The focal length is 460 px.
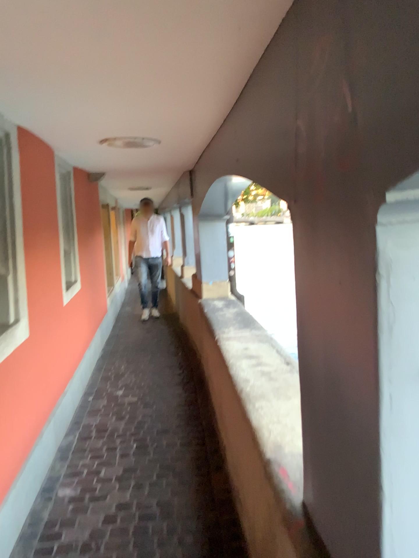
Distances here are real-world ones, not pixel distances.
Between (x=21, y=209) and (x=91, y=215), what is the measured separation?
7.41ft

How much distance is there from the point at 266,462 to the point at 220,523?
81 cm

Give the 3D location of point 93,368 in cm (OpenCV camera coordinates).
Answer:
(-111, 93, 448)

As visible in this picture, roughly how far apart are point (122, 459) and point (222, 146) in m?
1.99

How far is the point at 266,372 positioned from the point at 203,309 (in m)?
1.91

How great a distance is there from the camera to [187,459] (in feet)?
9.16

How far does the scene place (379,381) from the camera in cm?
84

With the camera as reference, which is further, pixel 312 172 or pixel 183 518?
pixel 183 518

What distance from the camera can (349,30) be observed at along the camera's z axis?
0.82 m

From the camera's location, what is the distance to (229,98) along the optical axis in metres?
2.05

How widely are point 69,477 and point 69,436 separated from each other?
1.75 feet

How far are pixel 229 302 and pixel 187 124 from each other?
6.43 feet

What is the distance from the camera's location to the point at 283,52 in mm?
1226

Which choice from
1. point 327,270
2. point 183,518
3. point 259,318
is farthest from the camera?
point 259,318

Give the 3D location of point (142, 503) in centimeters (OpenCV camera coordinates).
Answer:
(-34, 119, 238)

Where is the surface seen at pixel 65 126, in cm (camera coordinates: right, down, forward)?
(-82, -84, 265)

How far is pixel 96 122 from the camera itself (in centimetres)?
254

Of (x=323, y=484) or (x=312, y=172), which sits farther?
(x=323, y=484)

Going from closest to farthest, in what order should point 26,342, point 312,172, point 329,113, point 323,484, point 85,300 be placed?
point 329,113
point 312,172
point 323,484
point 26,342
point 85,300

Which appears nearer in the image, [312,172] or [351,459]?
[351,459]

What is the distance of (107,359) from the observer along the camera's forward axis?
15.5ft

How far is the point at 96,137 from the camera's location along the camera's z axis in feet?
9.82

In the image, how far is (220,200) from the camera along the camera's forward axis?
4160 millimetres
